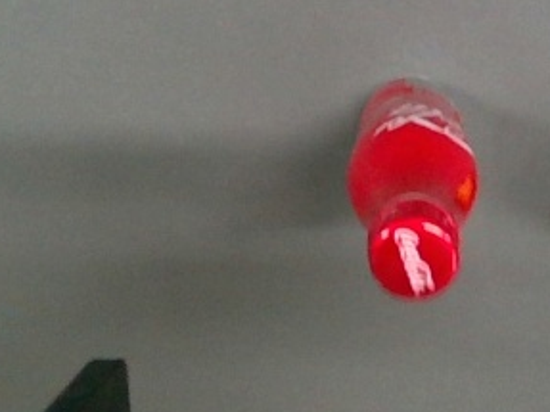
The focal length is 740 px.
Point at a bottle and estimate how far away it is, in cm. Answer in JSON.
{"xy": [411, 181], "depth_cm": 26.3}
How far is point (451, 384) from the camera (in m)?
0.437
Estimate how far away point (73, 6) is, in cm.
39.0
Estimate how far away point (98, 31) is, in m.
0.393
